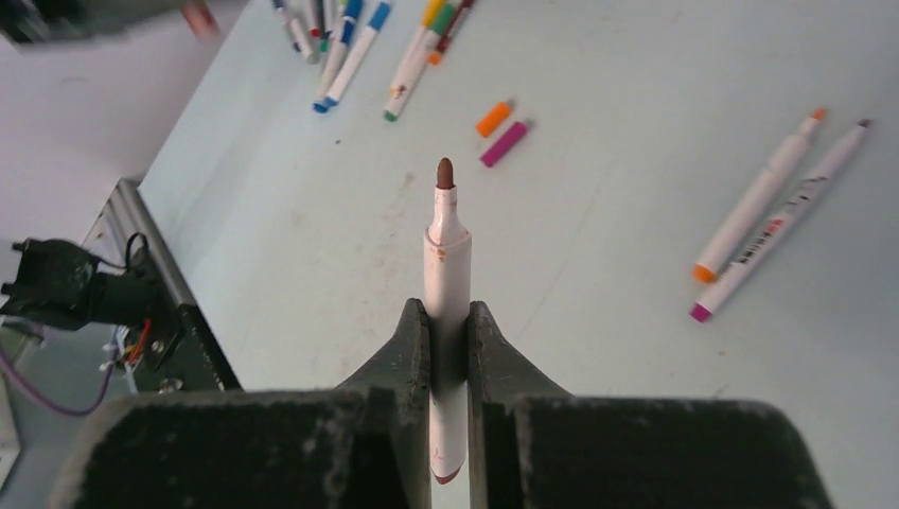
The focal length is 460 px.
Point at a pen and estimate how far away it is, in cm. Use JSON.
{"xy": [813, 185], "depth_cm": 23.7}
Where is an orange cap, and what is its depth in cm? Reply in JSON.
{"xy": [500, 111], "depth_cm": 35.9}
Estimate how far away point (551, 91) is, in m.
0.348
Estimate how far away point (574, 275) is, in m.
0.301
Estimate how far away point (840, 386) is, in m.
0.215
